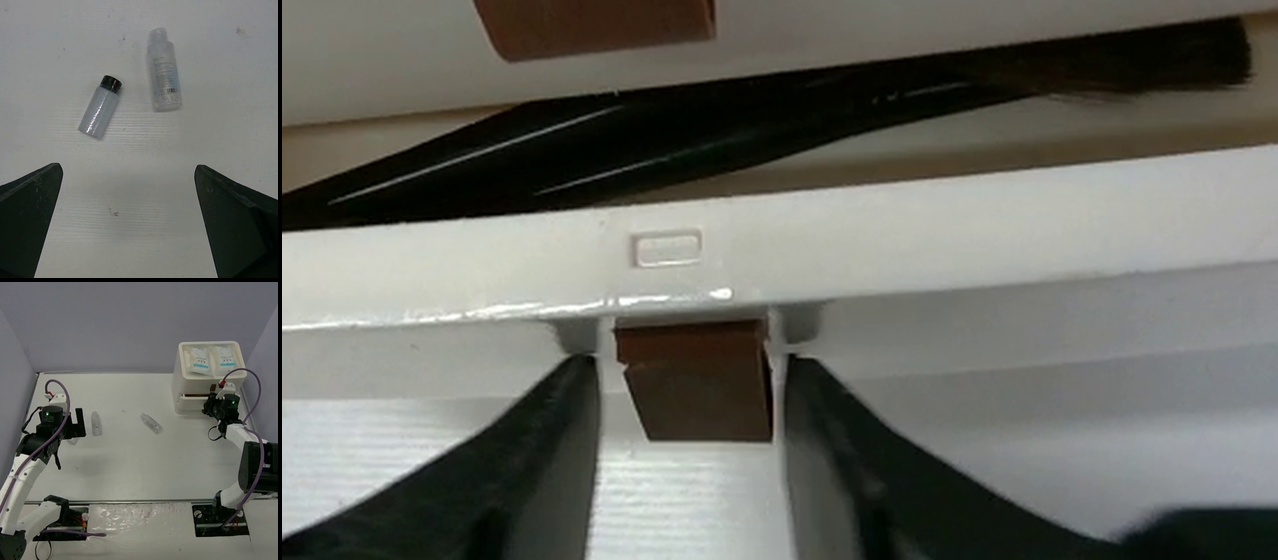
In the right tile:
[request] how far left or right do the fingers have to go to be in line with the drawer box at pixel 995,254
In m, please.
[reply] Right: 0.036 metres.
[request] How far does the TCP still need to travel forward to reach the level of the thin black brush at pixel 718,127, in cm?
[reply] Roughly 4.9 centimetres.
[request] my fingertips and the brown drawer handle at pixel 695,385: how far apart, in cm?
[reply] Roughly 1.9 centimetres.
